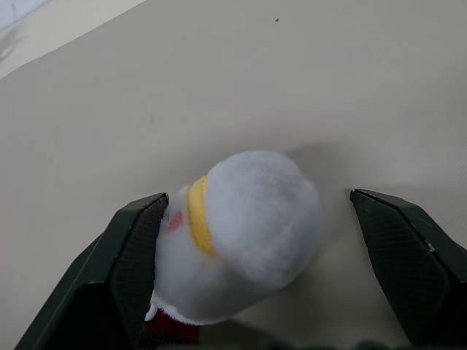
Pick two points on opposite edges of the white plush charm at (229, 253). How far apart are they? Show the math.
Actual size ~ 3.8 cm
Endpoints: (189, 186), (259, 301)
Size in pixels = sqrt((259 - 189)**2 + (301 - 186)**2) = 135 px
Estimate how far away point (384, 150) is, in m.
0.102
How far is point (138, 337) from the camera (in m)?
0.072
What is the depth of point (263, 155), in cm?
8.5
